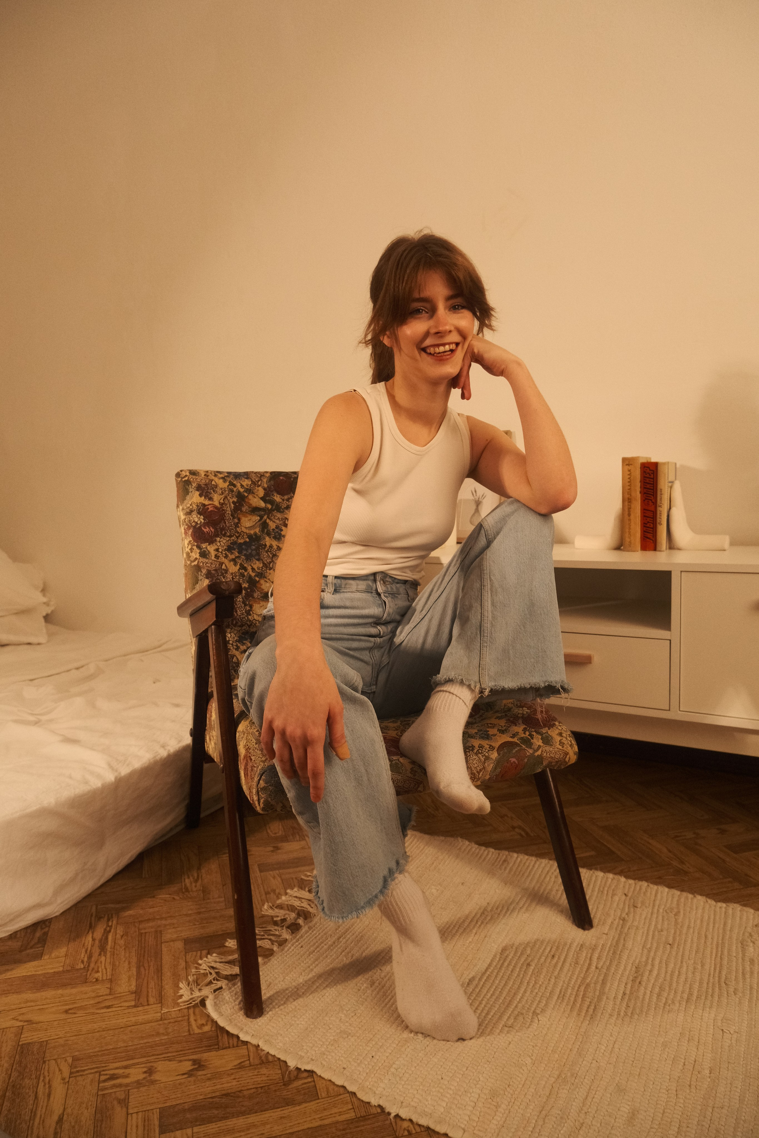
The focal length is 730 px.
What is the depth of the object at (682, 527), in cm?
166.0
